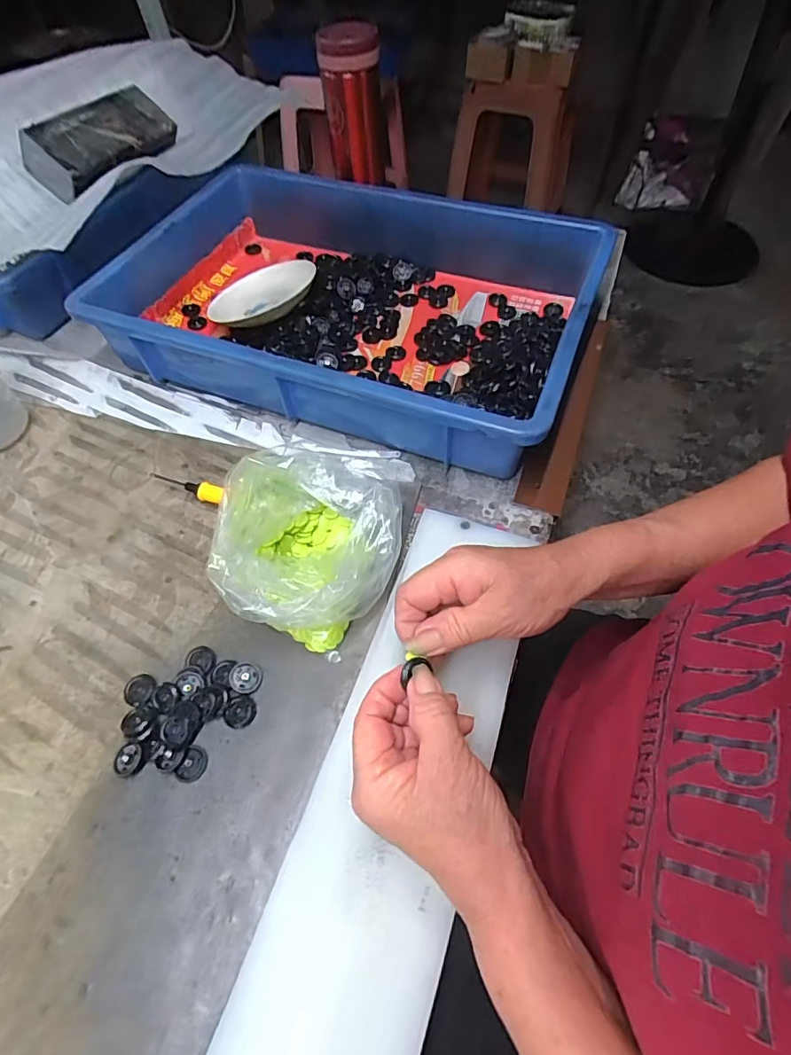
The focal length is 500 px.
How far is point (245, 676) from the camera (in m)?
0.33
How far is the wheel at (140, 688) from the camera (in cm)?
32.9
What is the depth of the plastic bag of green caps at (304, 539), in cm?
35.6
